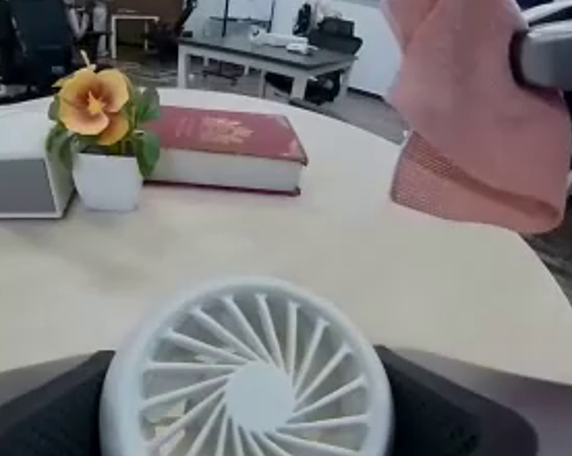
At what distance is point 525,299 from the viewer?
0.335 meters

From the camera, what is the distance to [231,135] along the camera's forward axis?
39.4 cm

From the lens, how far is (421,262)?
0.348 metres

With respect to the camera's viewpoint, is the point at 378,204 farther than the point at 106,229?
Yes

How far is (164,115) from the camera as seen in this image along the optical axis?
0.416 meters

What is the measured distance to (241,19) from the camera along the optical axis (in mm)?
3718

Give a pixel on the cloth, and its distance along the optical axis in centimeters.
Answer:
(473, 104), 11.8 centimeters

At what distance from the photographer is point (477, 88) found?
0.115 m

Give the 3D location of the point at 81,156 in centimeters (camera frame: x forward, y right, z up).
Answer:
(24.1, -18.3, 6.3)

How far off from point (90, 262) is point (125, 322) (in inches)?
2.85

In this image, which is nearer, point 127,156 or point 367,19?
point 127,156

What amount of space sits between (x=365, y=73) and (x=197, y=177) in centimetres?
485.0

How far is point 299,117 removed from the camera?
0.695 m

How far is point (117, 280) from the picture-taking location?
0.764ft

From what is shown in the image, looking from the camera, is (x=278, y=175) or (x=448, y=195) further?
(x=278, y=175)

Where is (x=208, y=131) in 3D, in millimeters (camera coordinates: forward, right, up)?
(391, -101, 127)

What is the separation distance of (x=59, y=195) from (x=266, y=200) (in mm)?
230

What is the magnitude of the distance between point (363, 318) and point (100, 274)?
8.85 inches
